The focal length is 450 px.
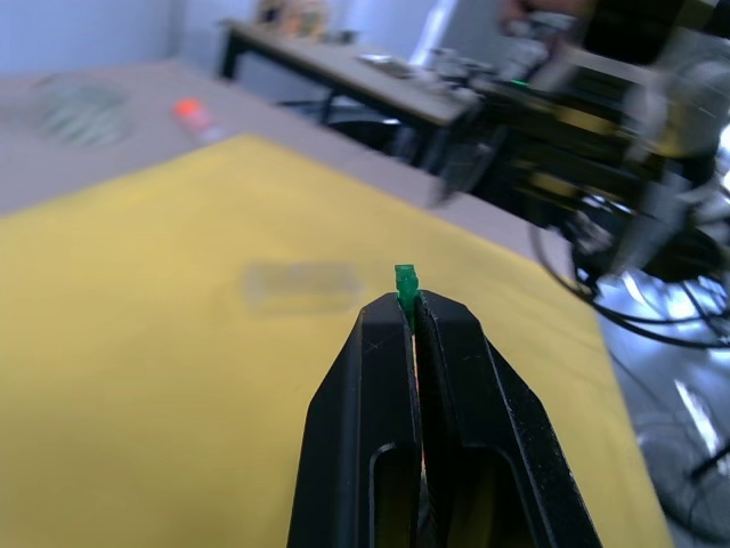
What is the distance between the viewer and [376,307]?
86mm

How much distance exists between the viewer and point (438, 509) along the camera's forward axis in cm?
6.4

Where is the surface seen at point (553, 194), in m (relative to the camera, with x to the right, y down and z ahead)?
(0.089, -0.037, 0.211)

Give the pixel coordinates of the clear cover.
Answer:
(303,287)

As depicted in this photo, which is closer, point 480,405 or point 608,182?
point 480,405

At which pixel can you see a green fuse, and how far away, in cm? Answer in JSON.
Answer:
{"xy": [405, 282], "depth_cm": 10.0}

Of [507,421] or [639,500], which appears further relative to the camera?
[639,500]

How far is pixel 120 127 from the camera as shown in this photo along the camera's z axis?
0.484 metres

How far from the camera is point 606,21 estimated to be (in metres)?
0.187

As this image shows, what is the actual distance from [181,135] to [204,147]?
0.045m

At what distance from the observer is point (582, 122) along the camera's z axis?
0.190 meters

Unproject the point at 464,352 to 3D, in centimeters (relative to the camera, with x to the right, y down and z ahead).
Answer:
(1.6, 1.3, 7.1)

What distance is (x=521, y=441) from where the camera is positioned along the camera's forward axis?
5.9 cm

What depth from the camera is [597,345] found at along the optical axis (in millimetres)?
467

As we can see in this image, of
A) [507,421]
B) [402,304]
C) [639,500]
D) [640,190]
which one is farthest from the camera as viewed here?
[639,500]

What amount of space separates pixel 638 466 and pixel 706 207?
0.676ft

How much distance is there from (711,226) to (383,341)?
0.398 meters

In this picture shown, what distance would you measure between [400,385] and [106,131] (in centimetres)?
51.7

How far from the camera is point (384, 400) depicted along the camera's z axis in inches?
2.44
